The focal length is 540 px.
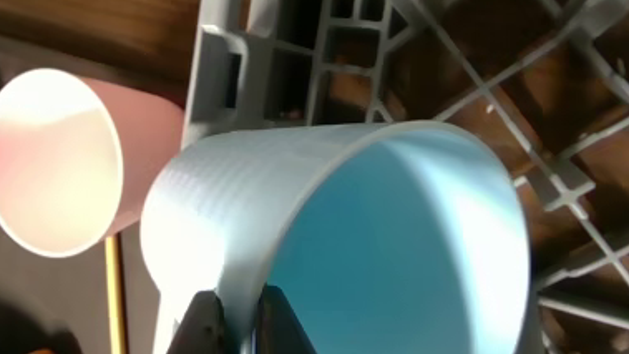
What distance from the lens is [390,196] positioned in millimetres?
146

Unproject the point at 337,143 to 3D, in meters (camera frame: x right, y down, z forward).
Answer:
(0.004, -0.007, 0.106)

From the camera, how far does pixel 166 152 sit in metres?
0.227

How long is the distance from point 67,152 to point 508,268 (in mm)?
198

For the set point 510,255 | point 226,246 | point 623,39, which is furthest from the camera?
point 623,39

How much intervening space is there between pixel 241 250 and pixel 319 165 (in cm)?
2.1

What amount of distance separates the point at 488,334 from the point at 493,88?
0.123m

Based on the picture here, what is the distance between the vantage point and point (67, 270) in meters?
0.312

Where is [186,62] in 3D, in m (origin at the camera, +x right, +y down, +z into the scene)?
(-0.068, -0.061, 0.276)

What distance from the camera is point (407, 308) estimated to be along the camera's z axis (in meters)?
0.151

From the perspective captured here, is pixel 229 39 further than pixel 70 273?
No

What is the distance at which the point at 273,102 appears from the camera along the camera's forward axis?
0.707 feet

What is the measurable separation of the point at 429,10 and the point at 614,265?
111 mm

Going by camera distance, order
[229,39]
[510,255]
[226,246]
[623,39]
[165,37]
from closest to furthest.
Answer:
[226,246] < [510,255] < [229,39] < [623,39] < [165,37]

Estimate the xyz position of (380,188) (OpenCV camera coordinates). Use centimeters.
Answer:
(1.7, 0.3, 14.6)

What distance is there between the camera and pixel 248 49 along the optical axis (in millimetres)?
181

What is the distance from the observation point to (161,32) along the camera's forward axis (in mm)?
278

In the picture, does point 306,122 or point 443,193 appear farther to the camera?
point 306,122

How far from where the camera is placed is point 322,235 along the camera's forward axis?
0.157 meters

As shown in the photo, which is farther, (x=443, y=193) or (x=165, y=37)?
(x=165, y=37)

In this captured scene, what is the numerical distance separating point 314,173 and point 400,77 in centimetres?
15.7

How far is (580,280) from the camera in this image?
230mm

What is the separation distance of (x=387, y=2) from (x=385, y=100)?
0.137 feet
